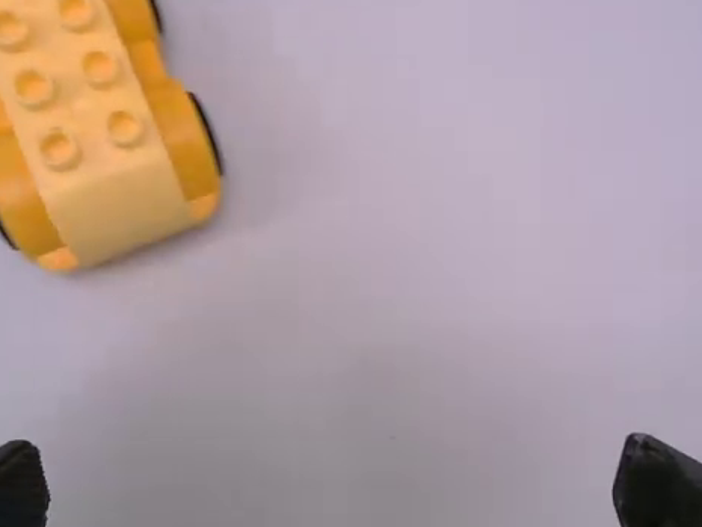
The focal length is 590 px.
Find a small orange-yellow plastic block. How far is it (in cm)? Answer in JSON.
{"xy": [97, 156], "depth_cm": 14.0}
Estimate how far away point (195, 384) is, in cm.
17.7
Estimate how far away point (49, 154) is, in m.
0.14
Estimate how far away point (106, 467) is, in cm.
16.9
